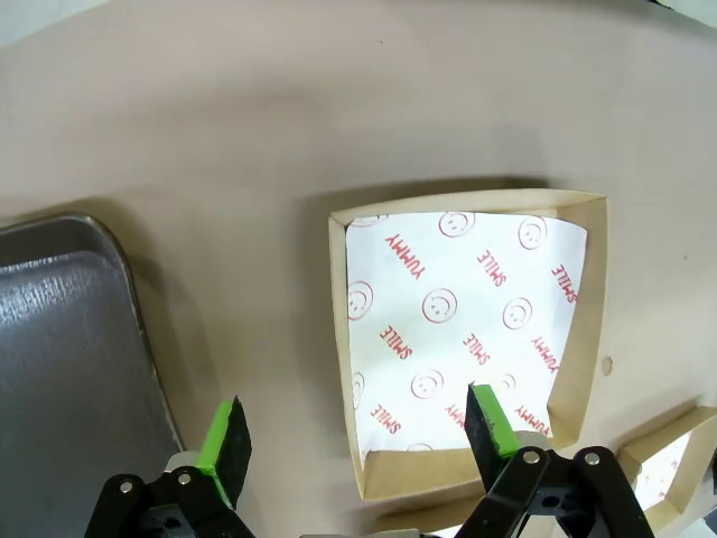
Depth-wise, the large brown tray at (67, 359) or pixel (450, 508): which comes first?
large brown tray at (67, 359)
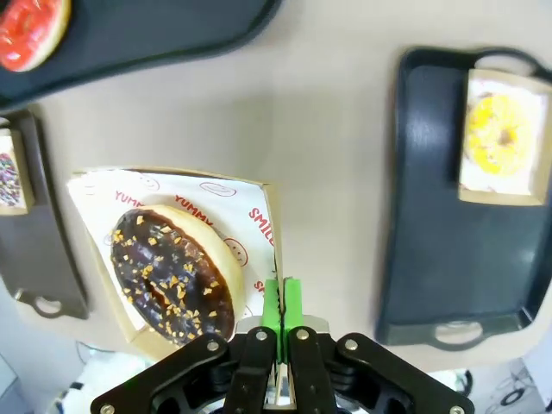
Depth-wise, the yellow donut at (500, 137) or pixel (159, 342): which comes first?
pixel (159, 342)
